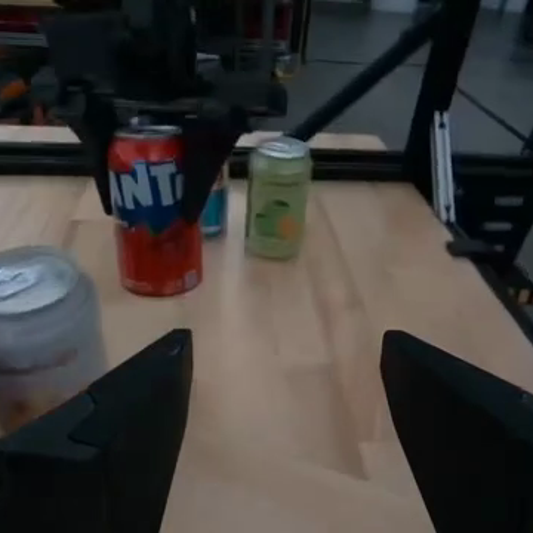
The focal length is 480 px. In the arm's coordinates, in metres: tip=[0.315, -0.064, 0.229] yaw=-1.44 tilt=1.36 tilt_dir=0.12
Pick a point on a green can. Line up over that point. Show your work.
Green can: at (282, 165)
Going straight down, the gripper lands: below the image
Gap right in the image ≈ 0.028 m
Gap up in the image ≈ 0.375 m
Image right, in the arm's axes = (cos(yaw), sin(yaw)) = (cos(-1.44), sin(-1.44)) = (0.130, -0.991)
Image up, in the arm's axes = (-sin(yaw), cos(yaw)) = (0.991, 0.130)
Move = gap right × image right + gap up × image up = 0.028 × (0.130, -0.991) + 0.375 × (0.991, 0.130) = (0.375, 0.021) m
New position = tip + move = (0.315, -0.064) + (0.375, 0.021) = (0.690, -0.043) m
Length of the move = √(0.375² + 0.021²) = 0.376 m
Lined up to begin with (within 0.02 m)? 0.376 ≥ 0.02, so no
